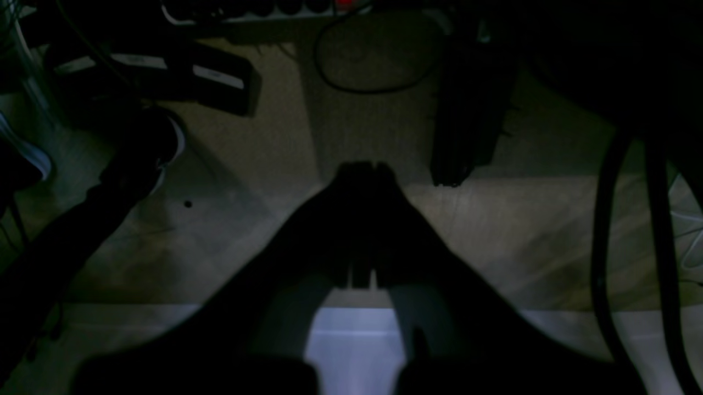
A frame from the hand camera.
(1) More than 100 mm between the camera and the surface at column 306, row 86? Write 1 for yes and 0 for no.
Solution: 1
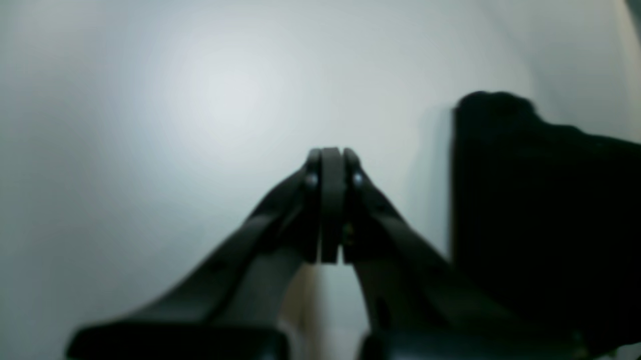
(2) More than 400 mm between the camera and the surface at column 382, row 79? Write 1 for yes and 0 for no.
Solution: 0
